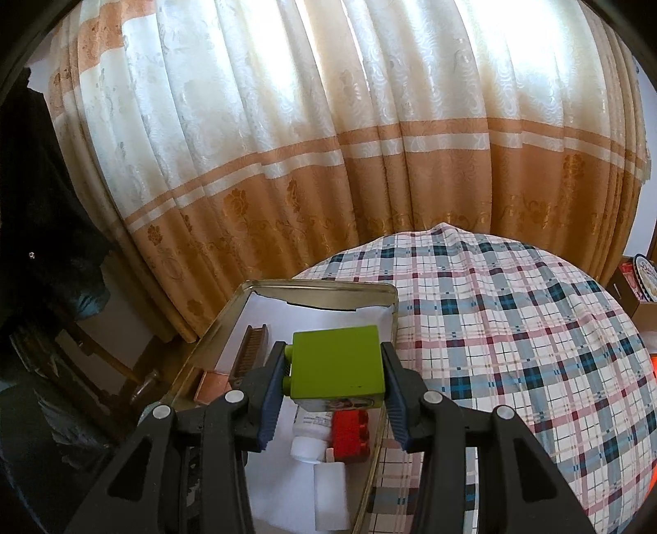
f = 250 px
The range from the camera to point column 322, row 326 is 11 inches.
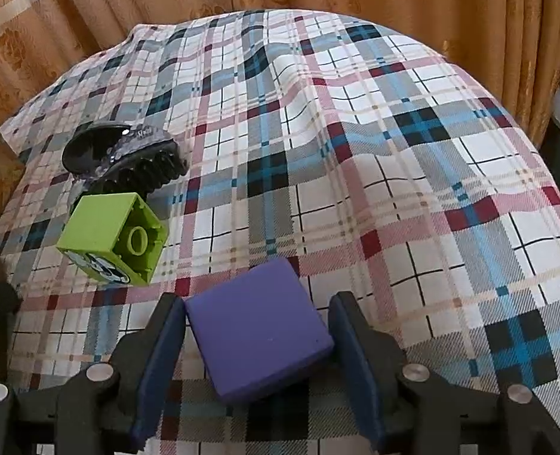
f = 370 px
The range from the camera to point column 146, row 273 is 6 inches.
